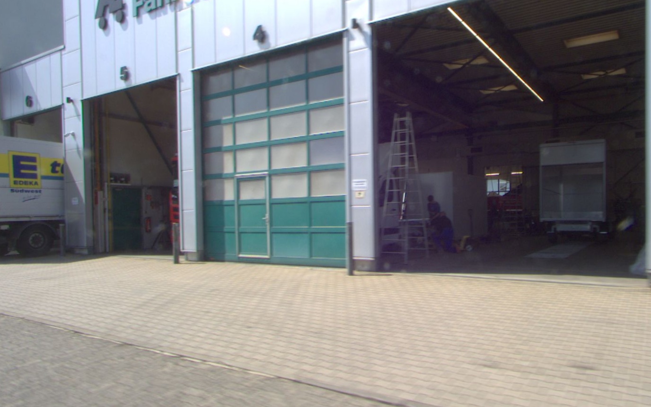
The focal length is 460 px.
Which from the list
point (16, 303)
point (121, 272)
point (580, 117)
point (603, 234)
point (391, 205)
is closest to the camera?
point (16, 303)

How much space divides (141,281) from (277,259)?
295 centimetres

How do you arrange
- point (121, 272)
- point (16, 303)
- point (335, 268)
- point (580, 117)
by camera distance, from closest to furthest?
point (16, 303), point (335, 268), point (121, 272), point (580, 117)

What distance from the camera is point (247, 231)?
11594 millimetres

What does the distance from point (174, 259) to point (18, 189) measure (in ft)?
20.5

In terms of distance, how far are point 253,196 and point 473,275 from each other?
18.6 ft

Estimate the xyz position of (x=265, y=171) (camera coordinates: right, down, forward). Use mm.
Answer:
(-1398, -723, 11266)

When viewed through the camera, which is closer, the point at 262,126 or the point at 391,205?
the point at 262,126

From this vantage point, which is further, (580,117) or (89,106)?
(580,117)

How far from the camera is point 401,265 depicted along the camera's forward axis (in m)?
10.1

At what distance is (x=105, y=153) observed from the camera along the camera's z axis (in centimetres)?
1706

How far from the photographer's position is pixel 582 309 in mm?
5574

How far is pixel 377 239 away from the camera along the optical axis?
9.20m

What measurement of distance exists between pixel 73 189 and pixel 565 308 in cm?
1543

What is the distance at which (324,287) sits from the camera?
310 inches

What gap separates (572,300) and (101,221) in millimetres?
15375

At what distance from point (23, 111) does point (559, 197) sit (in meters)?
21.0

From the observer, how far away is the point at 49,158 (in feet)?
53.2

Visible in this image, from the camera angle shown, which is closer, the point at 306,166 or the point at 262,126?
the point at 306,166

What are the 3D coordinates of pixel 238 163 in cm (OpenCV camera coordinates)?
(-211, -93, 1181)

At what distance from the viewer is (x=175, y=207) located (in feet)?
50.8

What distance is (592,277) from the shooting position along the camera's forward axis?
7.74 meters

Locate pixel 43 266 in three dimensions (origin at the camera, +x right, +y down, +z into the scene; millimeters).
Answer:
(-7218, 1585, 12717)
